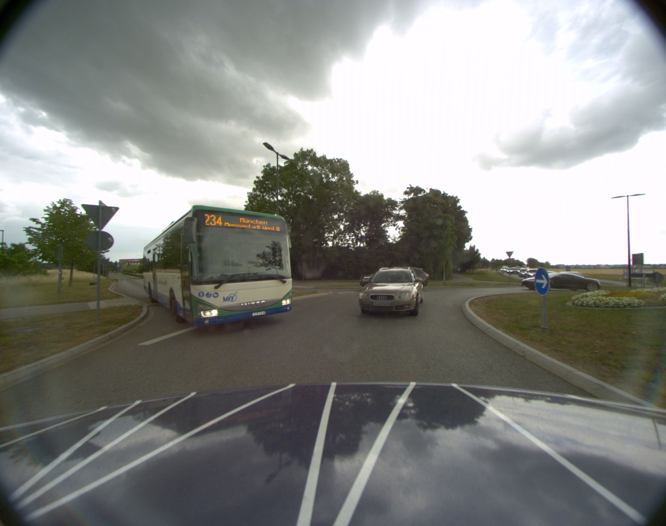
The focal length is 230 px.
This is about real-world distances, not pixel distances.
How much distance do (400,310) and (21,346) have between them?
29.0 feet

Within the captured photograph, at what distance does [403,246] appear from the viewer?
28.2m

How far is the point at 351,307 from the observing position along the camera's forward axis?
29.8 feet

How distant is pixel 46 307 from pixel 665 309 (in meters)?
21.1

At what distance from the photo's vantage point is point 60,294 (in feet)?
49.1

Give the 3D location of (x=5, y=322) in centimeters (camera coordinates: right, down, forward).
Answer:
(-1067, 185, 758)

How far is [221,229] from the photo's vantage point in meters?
5.43

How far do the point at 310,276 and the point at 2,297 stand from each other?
23.7m

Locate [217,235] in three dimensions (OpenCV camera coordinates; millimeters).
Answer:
(-2599, -659, 5211)

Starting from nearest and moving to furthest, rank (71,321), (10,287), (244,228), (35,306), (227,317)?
(227,317) < (244,228) < (71,321) < (35,306) < (10,287)

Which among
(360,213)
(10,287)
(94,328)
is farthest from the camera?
(360,213)

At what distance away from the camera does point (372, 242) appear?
35.9 metres

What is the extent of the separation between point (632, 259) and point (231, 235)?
109 ft

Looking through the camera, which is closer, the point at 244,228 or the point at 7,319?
the point at 244,228

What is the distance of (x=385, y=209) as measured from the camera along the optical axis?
32665 millimetres

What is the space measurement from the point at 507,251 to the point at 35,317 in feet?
109

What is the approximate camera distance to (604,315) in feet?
18.4

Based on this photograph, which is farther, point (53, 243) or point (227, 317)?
point (53, 243)

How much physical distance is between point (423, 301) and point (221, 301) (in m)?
7.53

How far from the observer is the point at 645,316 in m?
5.03

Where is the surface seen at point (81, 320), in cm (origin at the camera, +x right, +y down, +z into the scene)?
(-854, 183, 789)

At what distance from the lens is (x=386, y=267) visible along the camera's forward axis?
29.0m

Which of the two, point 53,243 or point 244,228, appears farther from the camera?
point 53,243
